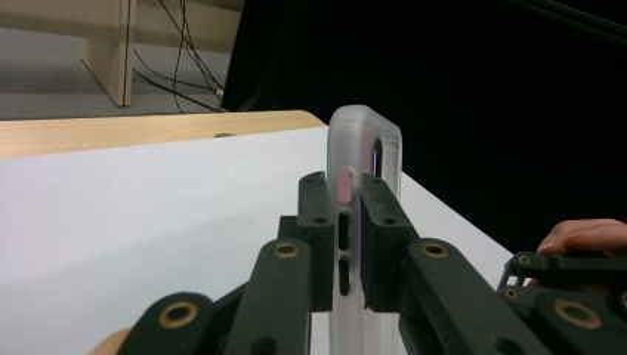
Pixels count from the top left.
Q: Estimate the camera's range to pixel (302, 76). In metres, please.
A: Its depth is about 1.385 m.
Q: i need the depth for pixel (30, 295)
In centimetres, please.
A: Close to 20.7 cm.
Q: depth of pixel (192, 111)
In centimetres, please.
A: About 175.6 cm.
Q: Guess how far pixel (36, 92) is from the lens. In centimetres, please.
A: That's 143.2 cm.
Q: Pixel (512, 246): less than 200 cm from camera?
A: yep
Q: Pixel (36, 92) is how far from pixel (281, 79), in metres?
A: Best guess: 1.110 m.
